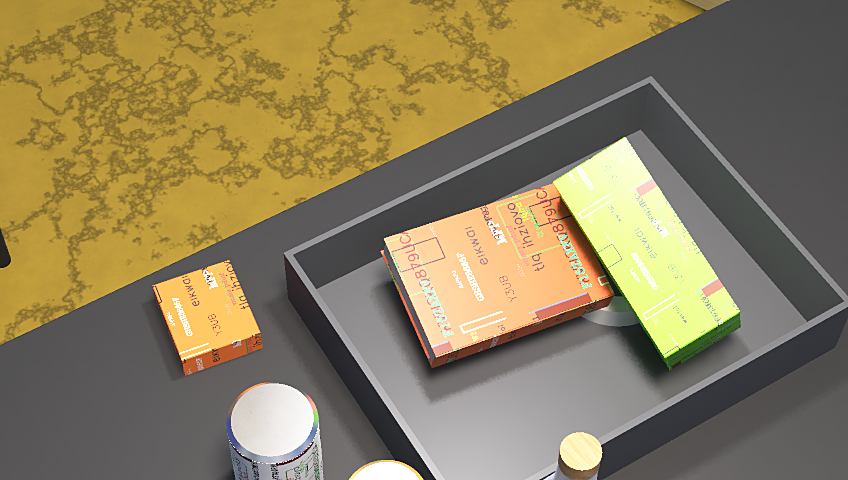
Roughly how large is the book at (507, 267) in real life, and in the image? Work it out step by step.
Actual span ≈ 17.6 cm
Edge pixels: (404, 304), (587, 240)
Span in the image = √((587 − 404)² + (304 − 240)²) = 194 px
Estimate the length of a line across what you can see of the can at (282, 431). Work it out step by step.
Actual span ≈ 7.3 cm
Edge pixels: (227, 431), (319, 431)
Span in the image = 319 − 227 = 92 px
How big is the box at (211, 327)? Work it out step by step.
Actual span ≈ 8.9 cm
Edge pixels: (192, 272), (223, 361)
Span in the image = √((223 − 192)² + (361 − 272)²) = 94 px
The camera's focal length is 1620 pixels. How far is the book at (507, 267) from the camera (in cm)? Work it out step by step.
Depth = focal length × actual span / span in the image = 1620 × 17.6 / 194 = 147.0 cm
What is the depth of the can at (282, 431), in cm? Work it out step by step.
Depth = focal length × actual span / span in the image = 1620 × 7.3 / 92 = 128.5 cm
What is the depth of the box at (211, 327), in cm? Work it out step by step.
Depth = focal length × actual span / span in the image = 1620 × 8.9 / 94 = 153.4 cm
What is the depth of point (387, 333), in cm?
146.9
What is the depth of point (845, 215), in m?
1.555
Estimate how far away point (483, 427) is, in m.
1.416
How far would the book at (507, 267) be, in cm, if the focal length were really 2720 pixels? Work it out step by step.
Depth = focal length × actual span / span in the image = 2720 × 17.6 / 194 = 246.8 cm
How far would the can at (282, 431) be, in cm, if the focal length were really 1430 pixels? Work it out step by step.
Depth = focal length × actual span / span in the image = 1430 × 7.3 / 92 = 113.5 cm
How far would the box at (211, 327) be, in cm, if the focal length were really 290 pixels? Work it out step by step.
Depth = focal length × actual span / span in the image = 290 × 8.9 / 94 = 27.5 cm
